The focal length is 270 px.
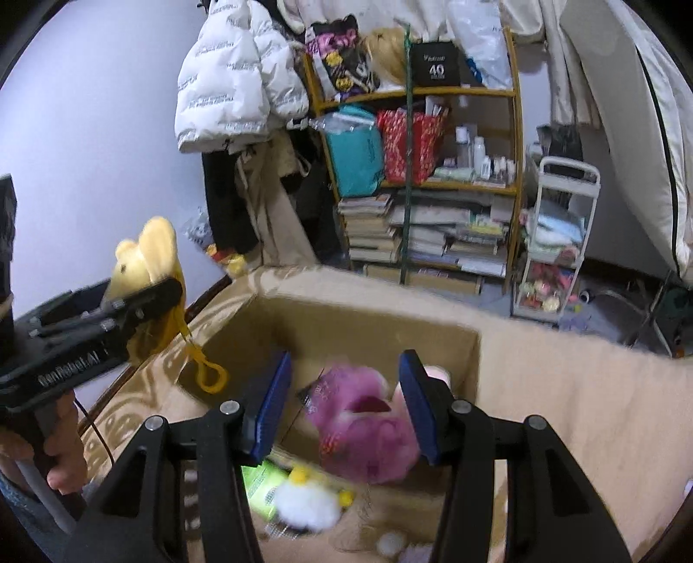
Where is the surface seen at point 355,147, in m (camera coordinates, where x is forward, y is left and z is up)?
(0.801, -0.033, 0.466)

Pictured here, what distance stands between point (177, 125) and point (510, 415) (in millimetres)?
972

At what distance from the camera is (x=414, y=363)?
3.91 inches

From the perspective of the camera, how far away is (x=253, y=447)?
6.2 cm

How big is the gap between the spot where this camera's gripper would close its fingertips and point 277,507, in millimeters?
173

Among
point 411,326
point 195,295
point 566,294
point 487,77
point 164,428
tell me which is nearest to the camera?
point 164,428

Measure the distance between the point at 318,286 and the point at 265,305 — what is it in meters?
0.199

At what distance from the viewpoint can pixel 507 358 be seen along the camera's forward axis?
11.64 inches

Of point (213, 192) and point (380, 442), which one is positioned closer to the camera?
point (380, 442)

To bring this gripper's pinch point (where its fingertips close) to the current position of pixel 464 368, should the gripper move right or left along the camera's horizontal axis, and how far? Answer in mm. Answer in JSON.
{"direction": "right", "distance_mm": 116}

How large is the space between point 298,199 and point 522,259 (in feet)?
3.157

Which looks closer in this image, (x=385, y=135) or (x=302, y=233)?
(x=385, y=135)

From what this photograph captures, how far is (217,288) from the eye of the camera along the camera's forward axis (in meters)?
1.290

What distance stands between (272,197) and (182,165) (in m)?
0.475

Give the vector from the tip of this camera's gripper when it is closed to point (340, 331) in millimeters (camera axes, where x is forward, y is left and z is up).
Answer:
(150, 7, -9)

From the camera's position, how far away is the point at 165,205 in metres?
0.935

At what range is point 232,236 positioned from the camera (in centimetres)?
101.3

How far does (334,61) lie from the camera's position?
2.114 ft

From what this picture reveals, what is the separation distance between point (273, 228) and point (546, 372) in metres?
1.077

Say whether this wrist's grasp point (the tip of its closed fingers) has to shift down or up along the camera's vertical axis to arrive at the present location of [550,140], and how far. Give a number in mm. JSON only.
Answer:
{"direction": "up", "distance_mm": 431}

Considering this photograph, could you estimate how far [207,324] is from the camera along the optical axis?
0.484 metres

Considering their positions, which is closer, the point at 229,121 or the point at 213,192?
the point at 229,121

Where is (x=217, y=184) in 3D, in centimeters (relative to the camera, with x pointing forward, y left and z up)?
(89.2, 49.2, 39.6)

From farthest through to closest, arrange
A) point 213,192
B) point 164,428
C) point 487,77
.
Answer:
1. point 213,192
2. point 487,77
3. point 164,428

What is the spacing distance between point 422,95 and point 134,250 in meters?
0.872

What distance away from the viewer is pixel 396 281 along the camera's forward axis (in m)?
1.131

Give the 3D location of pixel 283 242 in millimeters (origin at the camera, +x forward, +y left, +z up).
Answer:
(1138, 269, 196)
